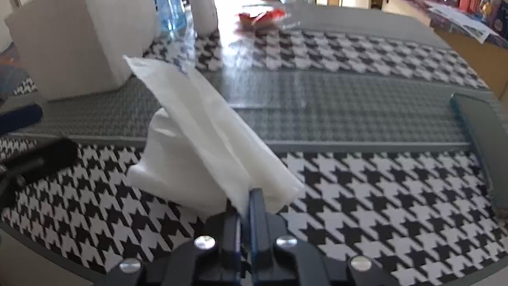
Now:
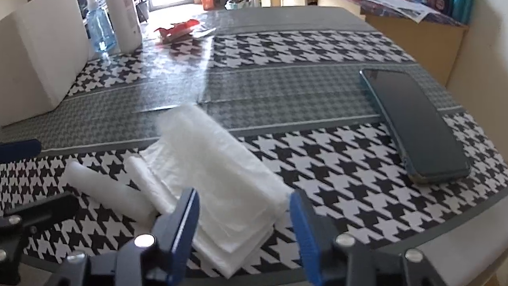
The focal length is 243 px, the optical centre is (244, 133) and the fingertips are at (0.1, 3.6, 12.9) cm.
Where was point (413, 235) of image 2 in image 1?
[475, 272]
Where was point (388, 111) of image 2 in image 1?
[477, 140]
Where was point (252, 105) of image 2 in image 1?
[352, 117]
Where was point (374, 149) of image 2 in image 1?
[451, 180]
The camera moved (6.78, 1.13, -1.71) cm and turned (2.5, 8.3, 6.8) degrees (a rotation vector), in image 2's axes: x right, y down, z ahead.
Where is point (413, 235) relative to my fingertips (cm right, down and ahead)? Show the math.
In image 1: (475, 272)
Lens distortion: too large to triangulate
Depth by eye ≈ 12.7 cm
Right of the camera ≈ 11.8 cm
Down from the camera ≈ 7.1 cm
Offset = (right, down, depth) − fingertips = (11.8, 7.1, 12.7) − (0.1, 3.6, 12.9) = (11.7, 3.5, -0.2) cm
Between the fingers? no
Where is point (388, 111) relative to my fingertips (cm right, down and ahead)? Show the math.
In image 1: (477, 140)
Lens distortion: too large to triangulate
Depth by eye ≈ 20.0 cm
Right of the camera ≈ 13.6 cm
Down from the camera ≈ -2.1 cm
Offset = (right, down, depth) − fingertips = (13.6, -2.1, 20.0) − (0.1, 3.6, 12.9) = (13.5, -5.7, 7.1) cm
Between the fingers? no
